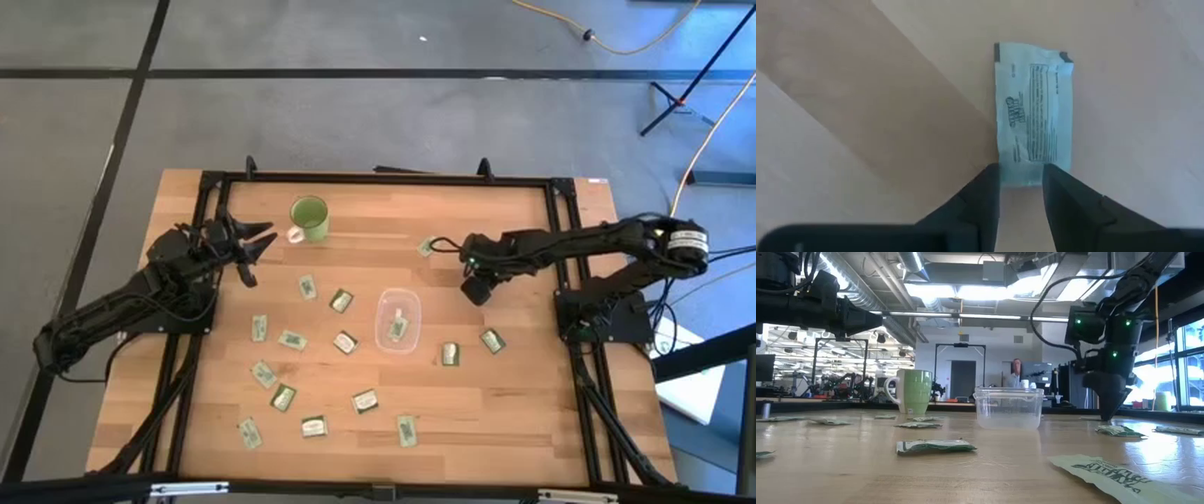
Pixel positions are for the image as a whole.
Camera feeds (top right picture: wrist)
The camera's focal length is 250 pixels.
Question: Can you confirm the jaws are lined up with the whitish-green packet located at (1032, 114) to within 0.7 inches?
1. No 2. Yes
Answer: 1

